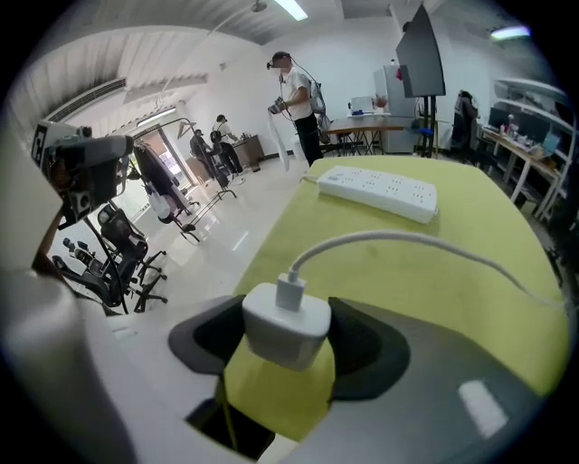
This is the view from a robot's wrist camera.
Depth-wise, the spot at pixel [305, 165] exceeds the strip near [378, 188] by 2.3 meters.
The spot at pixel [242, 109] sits 2.7 meters from the camera.
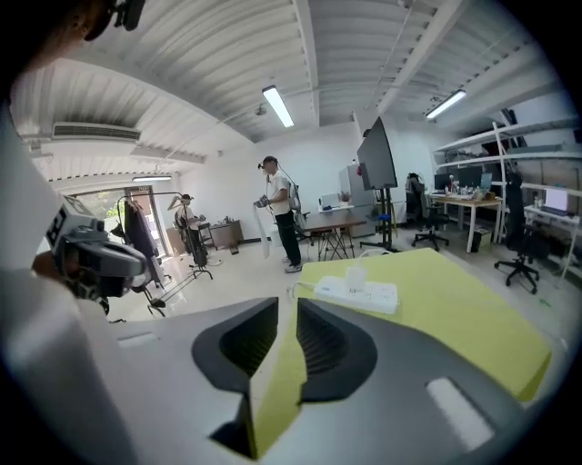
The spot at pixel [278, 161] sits 3.2 meters from the camera.
